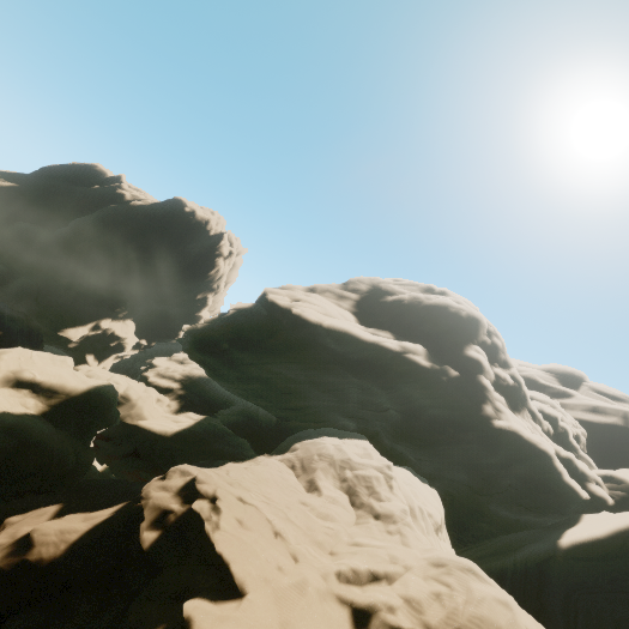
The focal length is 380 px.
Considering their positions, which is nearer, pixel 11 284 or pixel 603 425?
pixel 11 284

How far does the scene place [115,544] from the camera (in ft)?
31.9

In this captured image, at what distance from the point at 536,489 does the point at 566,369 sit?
162 ft

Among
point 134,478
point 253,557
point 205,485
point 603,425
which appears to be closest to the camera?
point 253,557

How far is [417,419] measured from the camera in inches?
1119

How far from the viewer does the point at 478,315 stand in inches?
1344

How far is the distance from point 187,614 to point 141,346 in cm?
5427

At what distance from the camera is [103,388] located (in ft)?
84.0

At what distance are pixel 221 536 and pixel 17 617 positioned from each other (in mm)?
4686

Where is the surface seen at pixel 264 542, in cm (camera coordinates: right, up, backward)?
(-130, -579, -960)

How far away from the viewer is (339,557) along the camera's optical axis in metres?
10.2

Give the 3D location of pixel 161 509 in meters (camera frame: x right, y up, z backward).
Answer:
(-4.24, -5.39, -10.26)

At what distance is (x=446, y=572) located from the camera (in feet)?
33.5

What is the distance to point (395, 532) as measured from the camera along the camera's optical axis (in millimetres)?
11843

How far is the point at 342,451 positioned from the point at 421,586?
21.9 ft

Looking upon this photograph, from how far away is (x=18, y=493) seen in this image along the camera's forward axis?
783 inches

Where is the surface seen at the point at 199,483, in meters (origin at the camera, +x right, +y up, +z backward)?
(-3.46, -5.07, -11.22)

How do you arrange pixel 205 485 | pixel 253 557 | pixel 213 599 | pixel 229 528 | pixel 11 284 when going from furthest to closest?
pixel 11 284 > pixel 205 485 > pixel 229 528 > pixel 253 557 > pixel 213 599

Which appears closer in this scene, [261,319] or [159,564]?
[159,564]

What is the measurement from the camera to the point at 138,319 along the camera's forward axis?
57.0 meters

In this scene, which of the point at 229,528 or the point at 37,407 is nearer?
the point at 229,528

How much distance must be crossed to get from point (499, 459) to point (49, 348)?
55153 mm

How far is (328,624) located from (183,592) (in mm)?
3224
